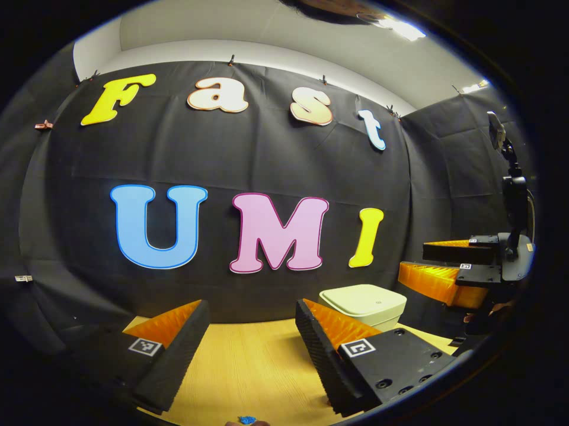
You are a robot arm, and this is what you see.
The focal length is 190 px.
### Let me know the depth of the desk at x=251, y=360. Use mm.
I'd say 421 mm.

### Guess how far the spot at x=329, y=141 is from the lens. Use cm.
76.9 cm, roughly.

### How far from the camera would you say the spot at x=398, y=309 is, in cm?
Approximately 36.6 cm.

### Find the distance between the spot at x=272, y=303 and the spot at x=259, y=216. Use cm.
Roughly 39.7 cm.

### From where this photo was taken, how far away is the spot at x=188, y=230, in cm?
Maybe 53.5 cm.

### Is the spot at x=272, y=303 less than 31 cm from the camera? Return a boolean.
False

